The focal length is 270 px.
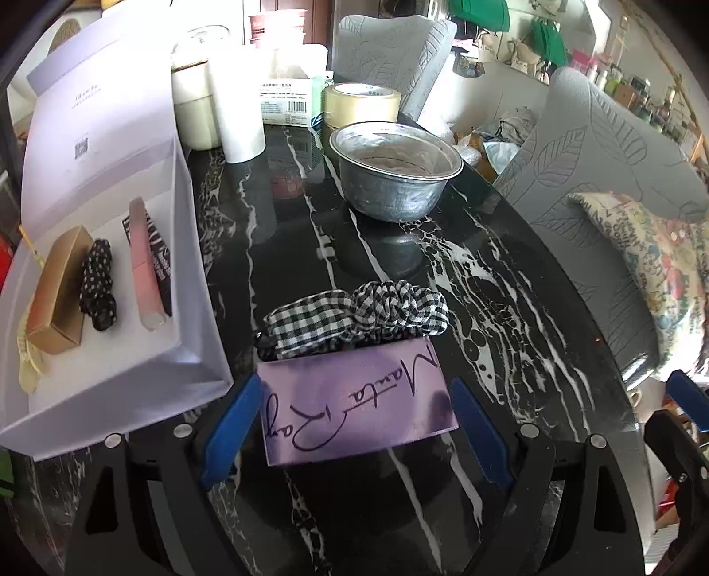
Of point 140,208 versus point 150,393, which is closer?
point 150,393

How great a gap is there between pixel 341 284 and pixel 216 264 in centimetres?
9.0

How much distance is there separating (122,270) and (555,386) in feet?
1.089

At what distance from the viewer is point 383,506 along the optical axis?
0.339ft

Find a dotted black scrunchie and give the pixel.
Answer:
(98, 286)

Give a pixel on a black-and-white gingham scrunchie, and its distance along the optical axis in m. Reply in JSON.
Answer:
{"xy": [359, 317], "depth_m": 0.120}

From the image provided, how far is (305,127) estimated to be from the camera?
0.990ft

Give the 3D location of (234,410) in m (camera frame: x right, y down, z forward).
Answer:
(-0.042, 0.039, 0.085)

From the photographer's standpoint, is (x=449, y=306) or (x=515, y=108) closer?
(x=449, y=306)

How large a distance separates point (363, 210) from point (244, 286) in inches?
3.92

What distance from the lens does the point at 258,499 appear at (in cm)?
10.0

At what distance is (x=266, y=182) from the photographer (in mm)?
227

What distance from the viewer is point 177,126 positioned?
0.736ft

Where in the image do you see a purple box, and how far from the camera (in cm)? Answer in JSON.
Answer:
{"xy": [354, 402], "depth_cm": 11.6}

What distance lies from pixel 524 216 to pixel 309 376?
0.408m

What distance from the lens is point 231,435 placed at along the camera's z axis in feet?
0.259

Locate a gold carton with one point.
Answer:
(59, 290)

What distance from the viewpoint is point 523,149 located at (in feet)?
1.092

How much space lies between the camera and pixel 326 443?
0.106m

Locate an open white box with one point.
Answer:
(133, 354)

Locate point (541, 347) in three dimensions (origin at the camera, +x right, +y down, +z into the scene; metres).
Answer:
(0.131, 0.033, 0.154)

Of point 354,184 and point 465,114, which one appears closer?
point 354,184

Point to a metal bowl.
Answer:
(394, 170)
